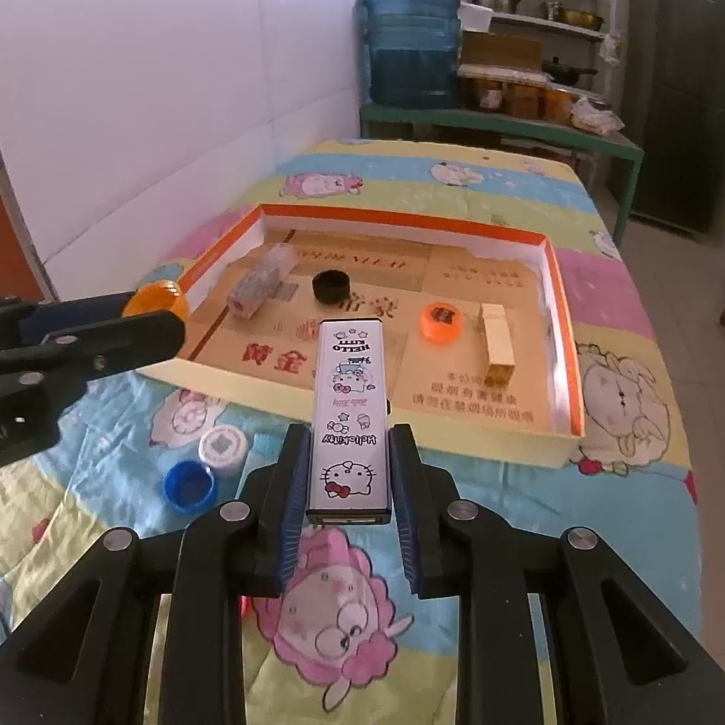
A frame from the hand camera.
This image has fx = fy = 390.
- If you stood opposite the camera facing the lens, which side is the white lid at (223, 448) on, left or right?
- right
- If you had to point to where the white lid isn't, would you point left or right of centre?
- right
